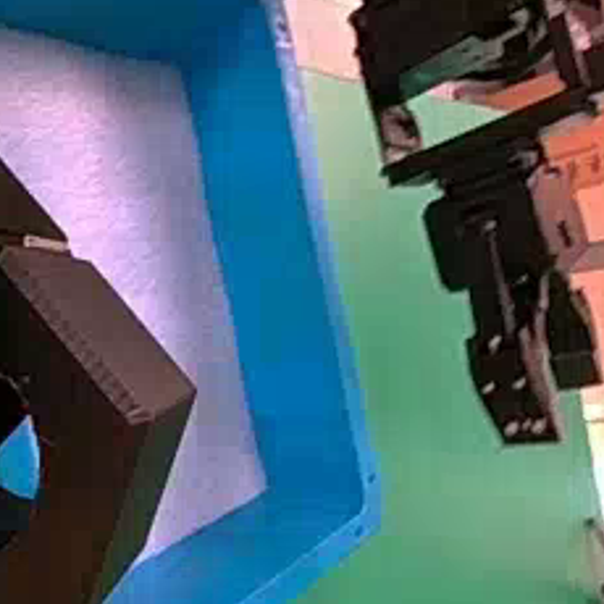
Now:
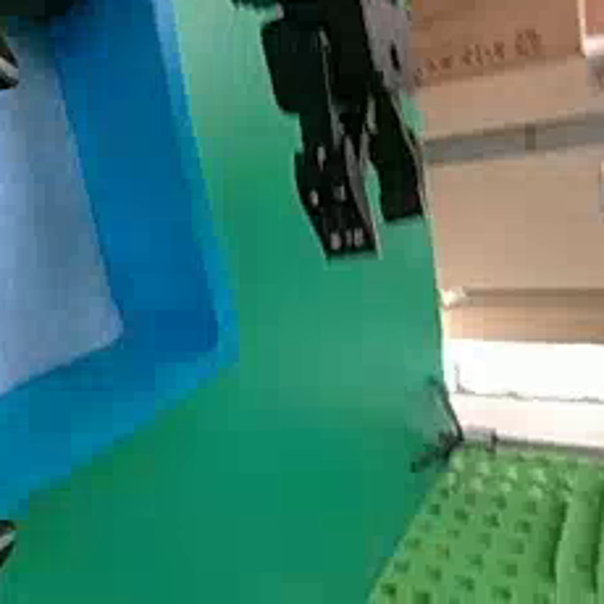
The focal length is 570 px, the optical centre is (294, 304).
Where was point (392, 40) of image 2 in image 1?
[561, 217]
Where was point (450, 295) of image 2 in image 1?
[595, 409]
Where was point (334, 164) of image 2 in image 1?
[509, 351]
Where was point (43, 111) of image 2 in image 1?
[202, 277]
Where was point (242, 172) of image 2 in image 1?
[380, 312]
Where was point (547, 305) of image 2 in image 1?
out of view
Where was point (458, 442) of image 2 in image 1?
out of view
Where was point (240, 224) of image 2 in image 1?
[378, 364]
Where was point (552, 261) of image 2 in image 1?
out of view
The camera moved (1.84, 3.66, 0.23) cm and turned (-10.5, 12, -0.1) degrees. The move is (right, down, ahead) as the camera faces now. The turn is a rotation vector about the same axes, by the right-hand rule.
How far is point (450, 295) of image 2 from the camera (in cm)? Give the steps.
In image 1: (595, 409)
Lens distortion: small
With the camera's turn undone = (595, 409) rotated by (10.5, -12, 0.1) degrees = (452, 299)
Disparity in y = 299 - 295 = 4 px, too small to triangulate
Estimated depth ~ 255.2 cm
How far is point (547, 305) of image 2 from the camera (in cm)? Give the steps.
In image 1: out of view, so can't triangulate
Estimated depth ~ 236.9 cm
